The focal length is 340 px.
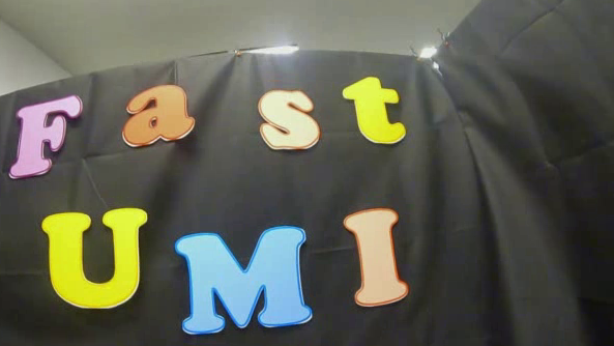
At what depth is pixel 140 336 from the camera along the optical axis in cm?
67.5

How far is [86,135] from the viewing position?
894 mm

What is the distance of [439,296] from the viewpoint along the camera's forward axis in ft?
2.785

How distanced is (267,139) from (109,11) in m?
1.846

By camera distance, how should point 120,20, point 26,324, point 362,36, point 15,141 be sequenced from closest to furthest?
point 26,324 → point 15,141 → point 120,20 → point 362,36

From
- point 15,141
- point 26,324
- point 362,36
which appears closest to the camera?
point 26,324

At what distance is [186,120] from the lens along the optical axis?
97.6cm

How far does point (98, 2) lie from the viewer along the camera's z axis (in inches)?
65.39

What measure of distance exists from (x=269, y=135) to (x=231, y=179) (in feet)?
0.665

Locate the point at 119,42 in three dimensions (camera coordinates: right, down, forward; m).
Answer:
(-1.313, -1.204, 2.077)

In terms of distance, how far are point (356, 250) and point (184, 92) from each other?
77.4cm

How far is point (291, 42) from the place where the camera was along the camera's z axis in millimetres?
2495

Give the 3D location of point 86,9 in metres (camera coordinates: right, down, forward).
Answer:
(-1.364, -1.390, 1.673)

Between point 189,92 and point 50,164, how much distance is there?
530 millimetres

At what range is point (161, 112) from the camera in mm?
975

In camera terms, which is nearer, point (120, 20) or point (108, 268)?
point (108, 268)

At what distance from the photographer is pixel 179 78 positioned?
1060mm

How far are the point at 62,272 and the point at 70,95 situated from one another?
28.18 inches

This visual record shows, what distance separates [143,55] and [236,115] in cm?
184.9

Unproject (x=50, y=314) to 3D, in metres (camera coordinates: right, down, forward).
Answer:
(-0.688, 0.424, 0.627)

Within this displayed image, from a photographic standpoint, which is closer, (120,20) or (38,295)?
(38,295)

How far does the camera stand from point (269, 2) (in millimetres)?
2075

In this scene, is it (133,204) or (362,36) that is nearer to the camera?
(133,204)
